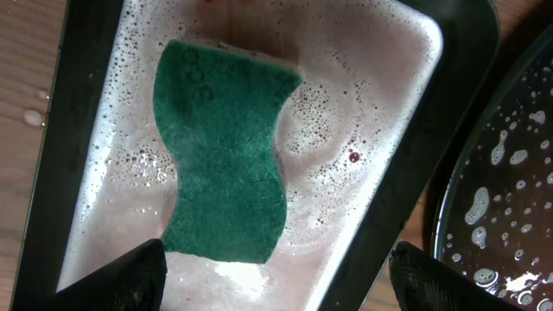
how much do i slide the jaws over and up or down so they're lined up on the pan at (78, 112)
(Unit: centimetres)

Correction is 11 cm to the left and 3 cm up.

What is the depth value of the sponge at (226, 148)? (Unit: centimetres)

The depth is 15 cm.

If the hand keeps moving straight where it points, how far until the fingertips are level with the pan at (78, 112)? (Unit: centimetres)

Around 8 cm forward.

